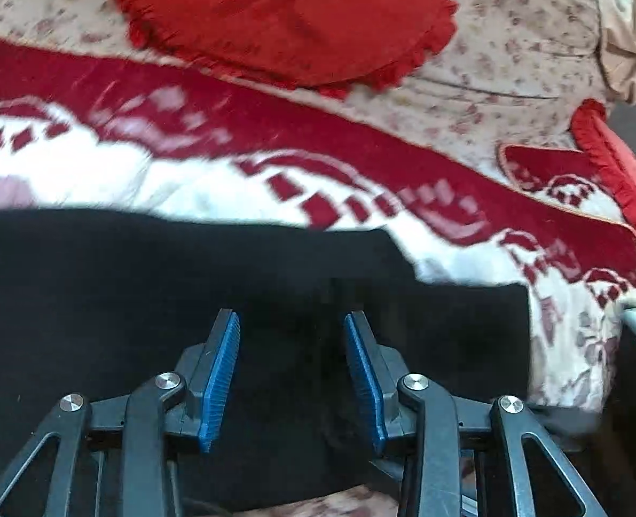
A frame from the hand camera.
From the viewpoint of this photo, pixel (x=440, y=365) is 0.178m away.
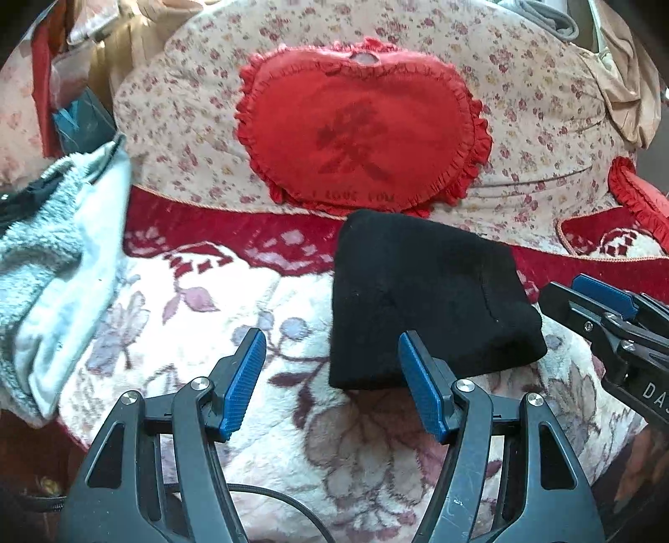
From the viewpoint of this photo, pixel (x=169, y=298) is 0.261m away.
